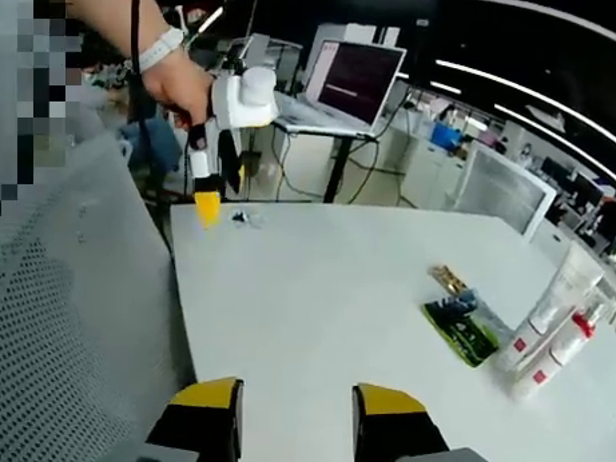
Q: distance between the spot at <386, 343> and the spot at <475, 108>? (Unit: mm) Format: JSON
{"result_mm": 6216}
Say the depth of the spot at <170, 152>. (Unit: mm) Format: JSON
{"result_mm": 1384}
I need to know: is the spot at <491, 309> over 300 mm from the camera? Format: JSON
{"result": true}
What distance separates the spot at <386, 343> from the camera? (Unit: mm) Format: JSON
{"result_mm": 280}
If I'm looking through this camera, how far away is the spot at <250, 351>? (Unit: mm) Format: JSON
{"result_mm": 233}
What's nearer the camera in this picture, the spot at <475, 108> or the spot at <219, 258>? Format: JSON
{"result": "spot at <219, 258>"}
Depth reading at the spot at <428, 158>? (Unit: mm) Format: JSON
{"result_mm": 2609}
